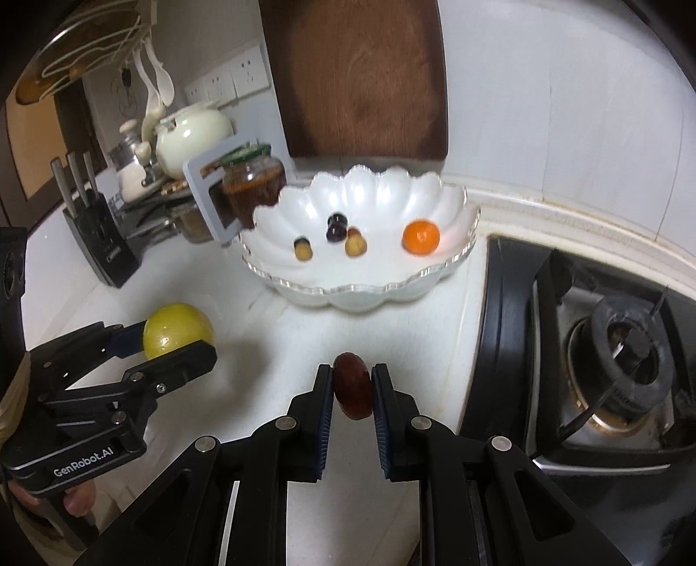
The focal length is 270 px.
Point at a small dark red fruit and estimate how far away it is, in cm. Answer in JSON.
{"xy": [353, 385], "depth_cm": 11.3}
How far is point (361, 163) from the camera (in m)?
0.41
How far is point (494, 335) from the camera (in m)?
0.23
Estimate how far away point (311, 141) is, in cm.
38.2
